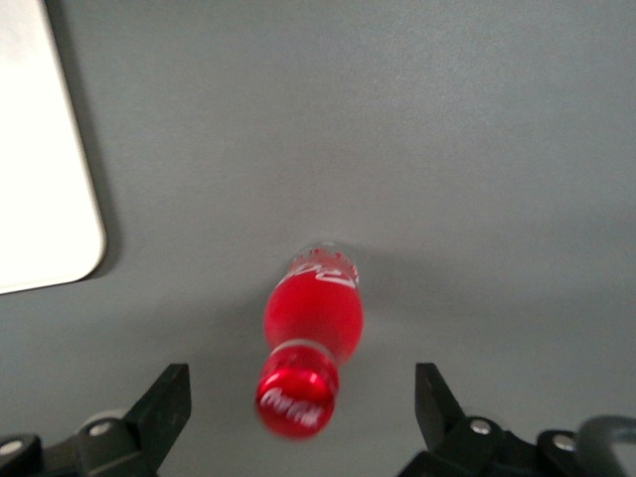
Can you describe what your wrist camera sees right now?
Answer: A small red bottle with white lettering on its cap and label is on a plain grey surface, between two black gripper fingers at the bottom of the view. Part of a flat white object with a rounded corner is at the upper left.
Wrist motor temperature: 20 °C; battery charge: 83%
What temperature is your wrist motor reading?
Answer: 20 °C
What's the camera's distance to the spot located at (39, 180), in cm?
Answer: 29.0 centimeters.
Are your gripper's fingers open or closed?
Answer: Open
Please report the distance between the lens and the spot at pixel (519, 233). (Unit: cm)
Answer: 29.3 centimeters.
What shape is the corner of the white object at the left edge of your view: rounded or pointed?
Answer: Rounded
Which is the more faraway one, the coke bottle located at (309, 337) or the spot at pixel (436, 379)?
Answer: The coke bottle located at (309, 337).
